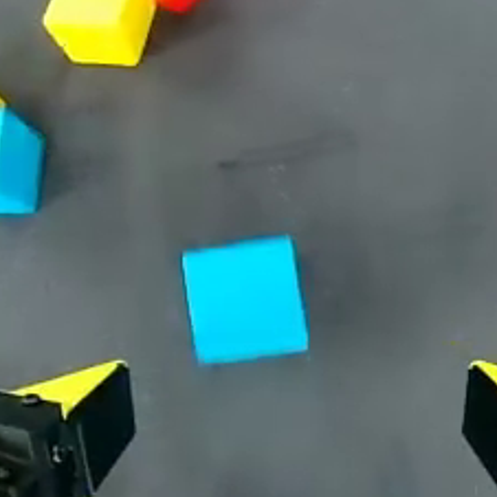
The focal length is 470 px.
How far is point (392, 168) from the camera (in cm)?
16.1
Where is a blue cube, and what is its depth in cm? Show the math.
Position in the image: (240, 286)
Edges: (235, 245), (254, 357)
Apparent size = sqrt((254 - 235)**2 + (357 - 245)**2) = 114 px
Physical size ~ 3.0 cm
Depth = focal length * physical size / apparent size = 470 * 3.0 / 114 = 12.4 cm
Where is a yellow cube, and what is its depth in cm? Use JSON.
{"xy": [97, 14], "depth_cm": 13.5}
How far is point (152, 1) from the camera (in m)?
0.162
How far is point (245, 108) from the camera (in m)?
0.162
